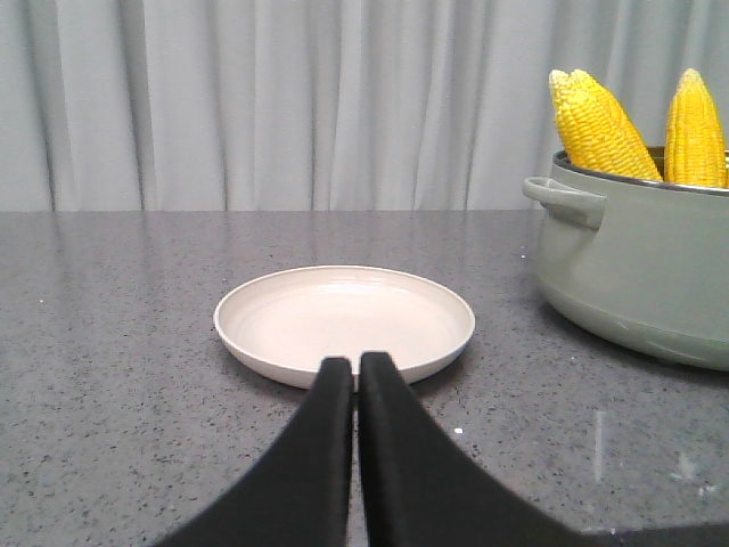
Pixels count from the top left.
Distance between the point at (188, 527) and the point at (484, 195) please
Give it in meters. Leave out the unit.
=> 0.865
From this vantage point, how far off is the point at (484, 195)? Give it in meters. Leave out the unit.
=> 0.889
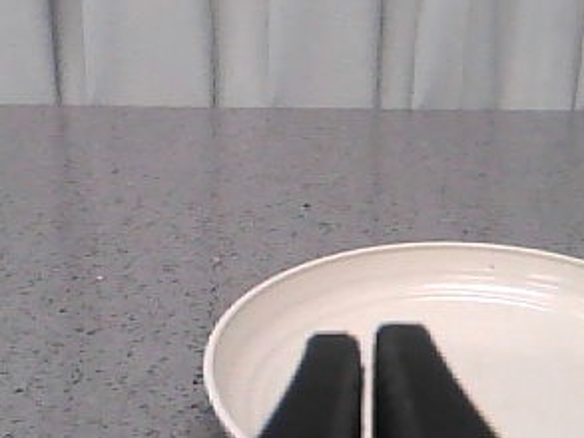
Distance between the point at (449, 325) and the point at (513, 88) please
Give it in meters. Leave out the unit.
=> 0.410
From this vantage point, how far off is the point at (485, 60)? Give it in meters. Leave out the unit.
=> 0.767
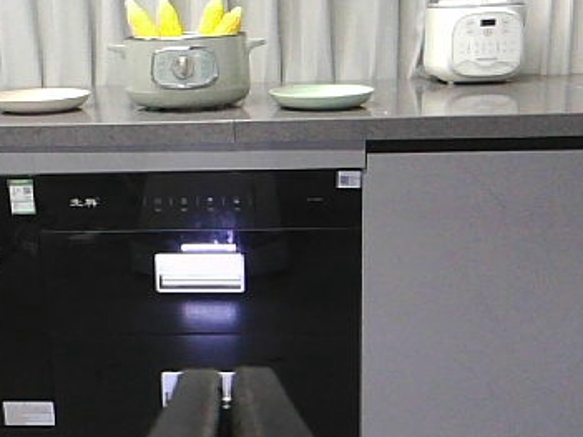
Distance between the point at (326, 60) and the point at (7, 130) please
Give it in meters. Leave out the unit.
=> 0.858
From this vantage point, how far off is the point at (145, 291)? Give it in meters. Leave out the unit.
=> 1.509
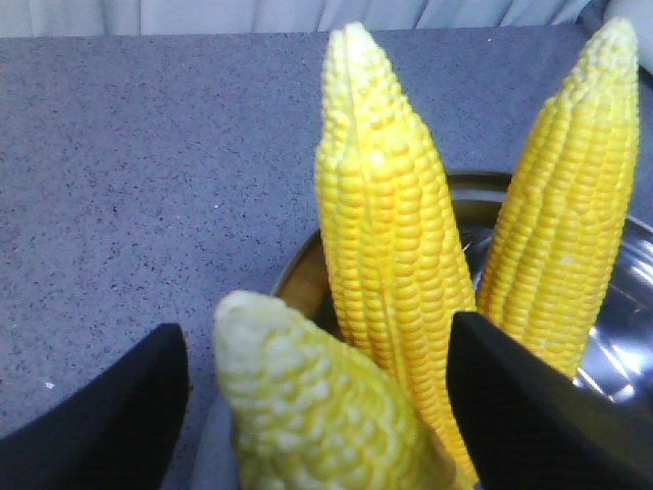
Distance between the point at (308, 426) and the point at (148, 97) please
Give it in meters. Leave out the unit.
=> 0.373
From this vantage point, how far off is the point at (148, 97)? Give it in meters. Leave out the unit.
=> 0.410
